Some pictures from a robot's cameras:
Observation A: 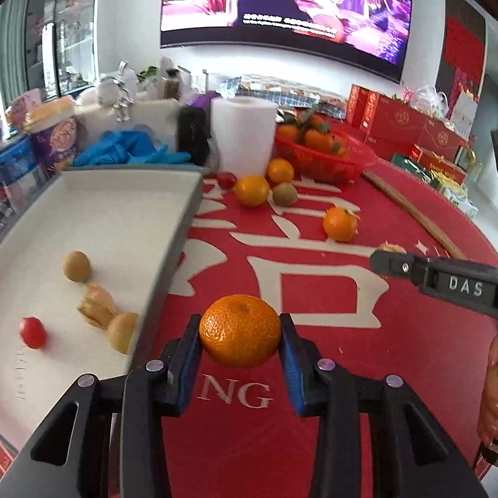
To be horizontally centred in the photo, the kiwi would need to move right.
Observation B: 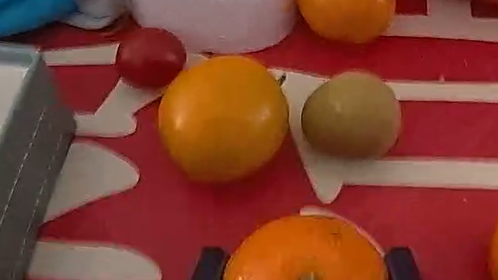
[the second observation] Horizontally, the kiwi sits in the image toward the right.
